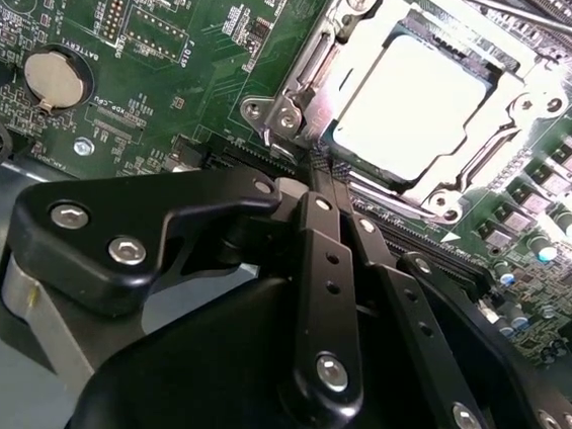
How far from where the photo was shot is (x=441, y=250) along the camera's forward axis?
18.0 centimetres

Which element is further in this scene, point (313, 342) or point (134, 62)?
point (134, 62)

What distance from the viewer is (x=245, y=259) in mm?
111

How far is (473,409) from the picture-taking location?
0.07m

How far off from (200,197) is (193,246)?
0.01 metres

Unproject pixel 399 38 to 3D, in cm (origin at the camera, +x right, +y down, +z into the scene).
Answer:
(3.6, -5.5, 12.4)

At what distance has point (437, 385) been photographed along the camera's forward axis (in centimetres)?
6.9

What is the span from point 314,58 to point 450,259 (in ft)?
0.35

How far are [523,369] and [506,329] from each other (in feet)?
0.42

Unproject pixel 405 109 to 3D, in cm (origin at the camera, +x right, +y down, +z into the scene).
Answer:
(4.1, -3.6, 13.7)

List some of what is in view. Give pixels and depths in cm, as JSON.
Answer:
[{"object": "closed cpu cover", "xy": [517, 115], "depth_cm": 13.9}]

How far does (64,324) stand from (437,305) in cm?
8.4

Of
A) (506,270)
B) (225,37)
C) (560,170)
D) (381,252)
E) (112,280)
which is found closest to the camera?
(112,280)

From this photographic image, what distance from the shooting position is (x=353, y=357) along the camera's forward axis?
2.67 inches

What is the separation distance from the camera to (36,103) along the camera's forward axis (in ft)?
0.46

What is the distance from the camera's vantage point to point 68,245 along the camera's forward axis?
2.63 inches

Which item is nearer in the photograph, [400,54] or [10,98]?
[400,54]

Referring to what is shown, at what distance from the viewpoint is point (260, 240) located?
109 millimetres
